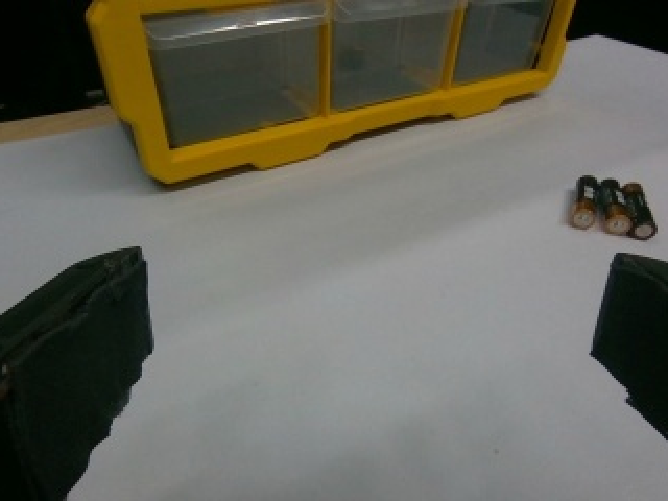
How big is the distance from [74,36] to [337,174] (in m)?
1.268

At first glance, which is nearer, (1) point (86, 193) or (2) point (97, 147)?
(1) point (86, 193)

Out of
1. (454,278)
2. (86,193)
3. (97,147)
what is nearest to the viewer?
(454,278)

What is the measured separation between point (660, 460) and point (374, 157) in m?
0.248

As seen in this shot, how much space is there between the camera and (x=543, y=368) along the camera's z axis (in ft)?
0.679

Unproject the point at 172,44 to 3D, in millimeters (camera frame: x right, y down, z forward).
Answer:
(-91, -115, 251)

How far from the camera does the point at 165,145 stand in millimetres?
281

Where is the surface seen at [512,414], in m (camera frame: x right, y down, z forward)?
(0.074, 0.068, 0.189)

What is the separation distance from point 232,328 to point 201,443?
0.057 m

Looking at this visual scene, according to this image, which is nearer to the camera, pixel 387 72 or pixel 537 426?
pixel 537 426

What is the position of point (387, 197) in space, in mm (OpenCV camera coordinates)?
(36, -36, 308)

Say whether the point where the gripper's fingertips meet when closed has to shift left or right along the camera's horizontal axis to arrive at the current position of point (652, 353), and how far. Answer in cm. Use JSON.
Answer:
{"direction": "right", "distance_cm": 4.6}

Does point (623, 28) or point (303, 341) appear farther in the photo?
point (623, 28)

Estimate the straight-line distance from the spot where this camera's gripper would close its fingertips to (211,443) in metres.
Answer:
0.108

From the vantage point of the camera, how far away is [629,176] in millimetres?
343

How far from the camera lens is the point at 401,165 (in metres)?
0.339

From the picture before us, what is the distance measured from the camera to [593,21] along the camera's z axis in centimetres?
129.6

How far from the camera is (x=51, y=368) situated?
0.061 meters

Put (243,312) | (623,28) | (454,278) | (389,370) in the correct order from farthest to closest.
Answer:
(623,28), (454,278), (243,312), (389,370)

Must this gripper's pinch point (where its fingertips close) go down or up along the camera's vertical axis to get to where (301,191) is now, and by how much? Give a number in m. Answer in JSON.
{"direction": "up", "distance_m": 0.047}

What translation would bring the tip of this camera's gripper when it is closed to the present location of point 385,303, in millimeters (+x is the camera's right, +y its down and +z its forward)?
(17, 21, 121)

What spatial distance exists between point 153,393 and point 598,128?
415 millimetres

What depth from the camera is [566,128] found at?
402mm

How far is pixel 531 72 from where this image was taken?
17.11 inches

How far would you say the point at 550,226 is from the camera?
0.289m

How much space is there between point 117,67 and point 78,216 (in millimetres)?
95

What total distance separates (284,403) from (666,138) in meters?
0.407
